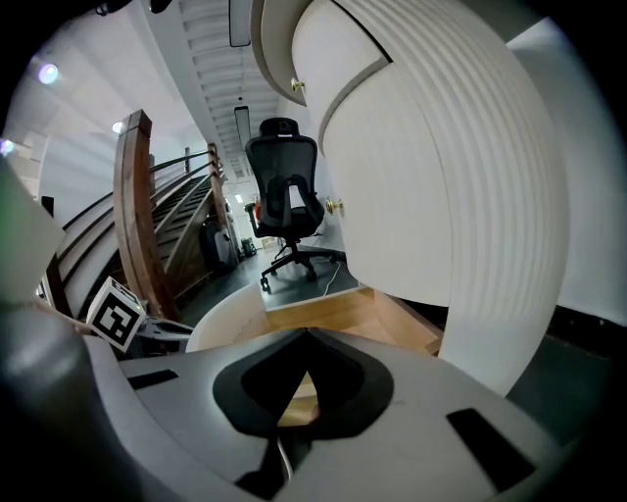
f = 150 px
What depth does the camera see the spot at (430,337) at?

approx. 0.145 metres

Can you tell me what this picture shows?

A wide-angle view past a gripper shows a white cabinet with an open wooden drawer, a black office chair behind it, and a staircase with wooden posts on the left.

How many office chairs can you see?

One office chair

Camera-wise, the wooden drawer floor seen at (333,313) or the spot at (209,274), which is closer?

the wooden drawer floor seen at (333,313)

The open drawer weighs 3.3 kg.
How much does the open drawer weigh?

The open drawer weighs 3.3 kg.

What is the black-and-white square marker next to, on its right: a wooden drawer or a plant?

A wooden drawer

